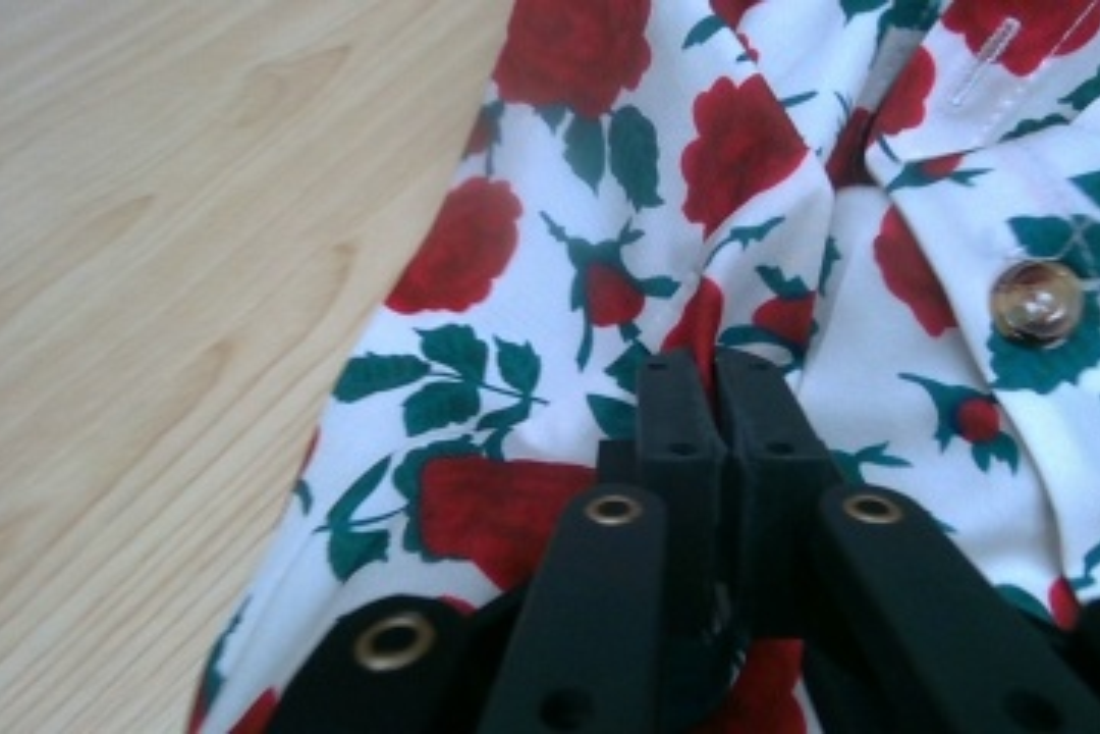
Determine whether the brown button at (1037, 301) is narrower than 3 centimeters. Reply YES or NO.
YES
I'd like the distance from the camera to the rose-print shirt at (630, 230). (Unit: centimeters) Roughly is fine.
About 13 centimeters from the camera.
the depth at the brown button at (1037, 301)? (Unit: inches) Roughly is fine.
The brown button at (1037, 301) sits about 4 inches away.
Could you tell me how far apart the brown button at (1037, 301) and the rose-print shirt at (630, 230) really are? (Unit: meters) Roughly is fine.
Around 0.07 meters.
